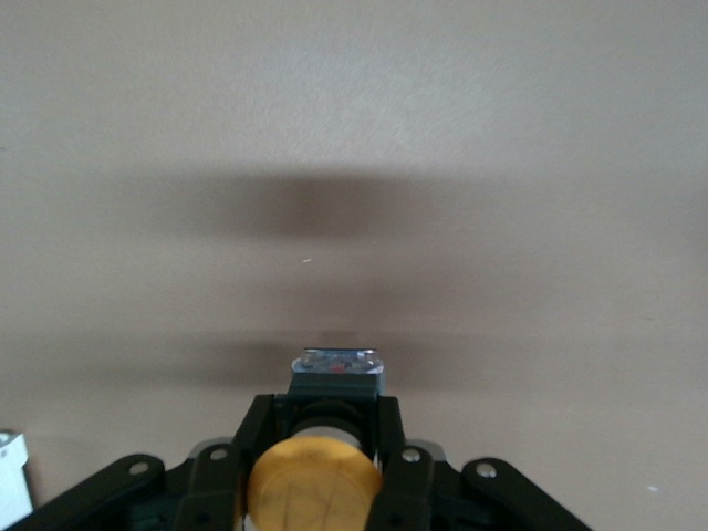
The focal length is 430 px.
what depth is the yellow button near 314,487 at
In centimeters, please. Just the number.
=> 11.6
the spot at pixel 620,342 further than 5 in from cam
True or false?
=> true
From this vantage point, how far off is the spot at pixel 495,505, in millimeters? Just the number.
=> 97
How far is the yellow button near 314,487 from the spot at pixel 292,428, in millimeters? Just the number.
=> 34
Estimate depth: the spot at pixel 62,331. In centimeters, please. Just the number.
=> 21.6
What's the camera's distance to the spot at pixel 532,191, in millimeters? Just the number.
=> 203
